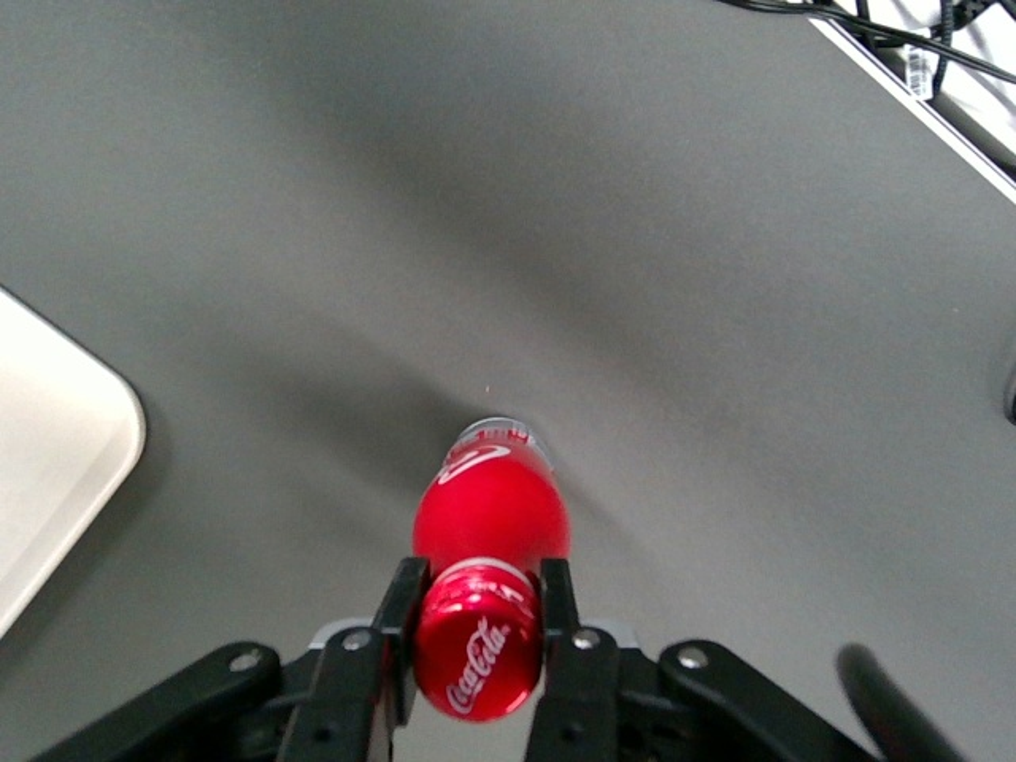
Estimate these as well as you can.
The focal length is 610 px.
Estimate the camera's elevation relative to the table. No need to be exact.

30 centimetres

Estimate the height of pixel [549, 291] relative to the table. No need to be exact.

0 centimetres

